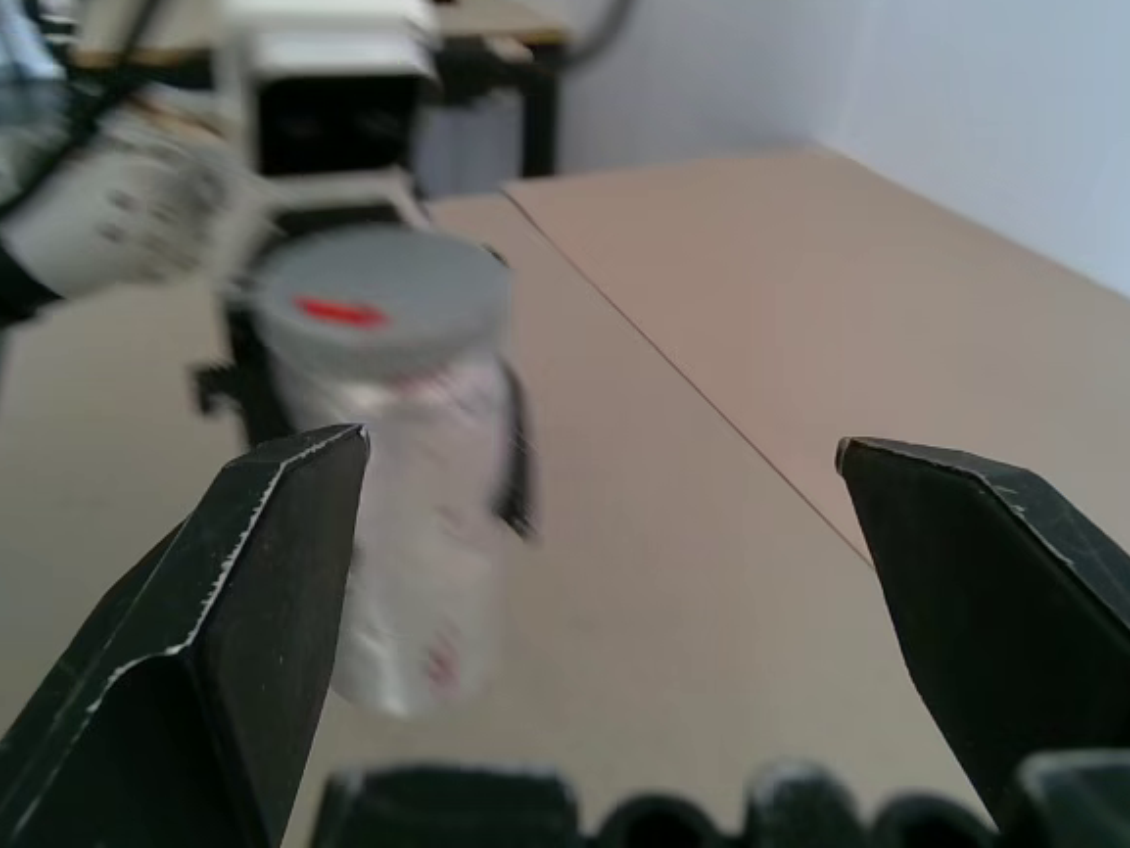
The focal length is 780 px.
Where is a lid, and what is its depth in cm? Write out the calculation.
Position in the image: (373, 300)
Opposite edges: (255, 302), (508, 302)
Apparent size = 508 - 255 = 253 px
Real size ~ 5.0 cm
Depth = focal length * real size / apparent size = 780 * 5.0 / 253 = 15.4 cm
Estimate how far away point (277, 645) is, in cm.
7.0
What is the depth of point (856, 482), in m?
0.098
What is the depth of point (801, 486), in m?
0.411
